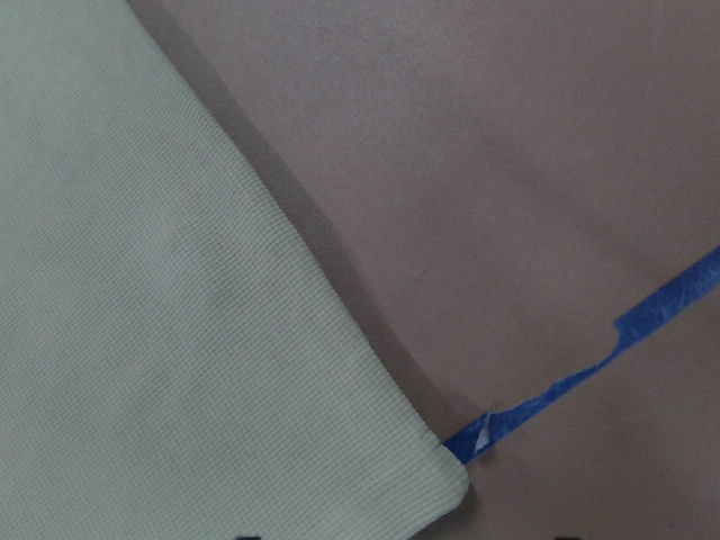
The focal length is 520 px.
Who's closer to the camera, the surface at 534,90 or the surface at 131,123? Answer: surface at 534,90
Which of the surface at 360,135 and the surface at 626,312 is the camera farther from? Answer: surface at 360,135
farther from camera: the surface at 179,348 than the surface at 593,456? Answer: Yes
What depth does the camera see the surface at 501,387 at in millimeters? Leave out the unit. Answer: 179
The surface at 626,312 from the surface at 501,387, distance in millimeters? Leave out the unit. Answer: 49
